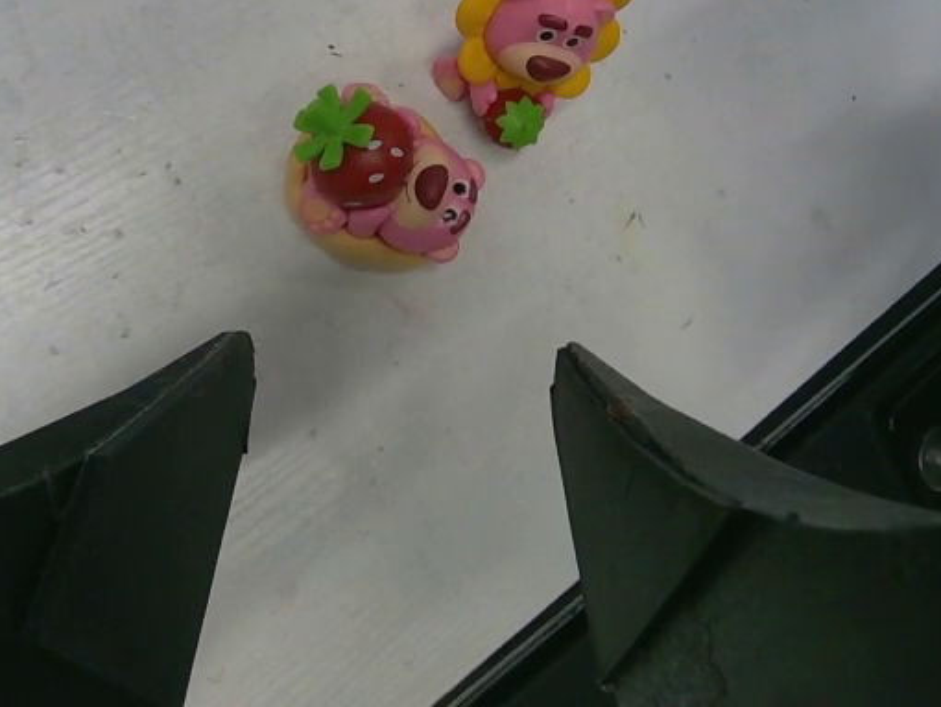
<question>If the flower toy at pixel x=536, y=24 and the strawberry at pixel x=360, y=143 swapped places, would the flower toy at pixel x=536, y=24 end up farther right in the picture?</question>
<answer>No</answer>
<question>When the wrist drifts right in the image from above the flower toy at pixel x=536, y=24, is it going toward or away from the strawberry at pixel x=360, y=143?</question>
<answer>Away from</answer>
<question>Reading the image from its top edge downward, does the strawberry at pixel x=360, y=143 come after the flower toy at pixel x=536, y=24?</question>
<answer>Yes</answer>
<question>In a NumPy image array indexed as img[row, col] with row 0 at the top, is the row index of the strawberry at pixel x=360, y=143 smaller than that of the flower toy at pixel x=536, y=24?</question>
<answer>No</answer>
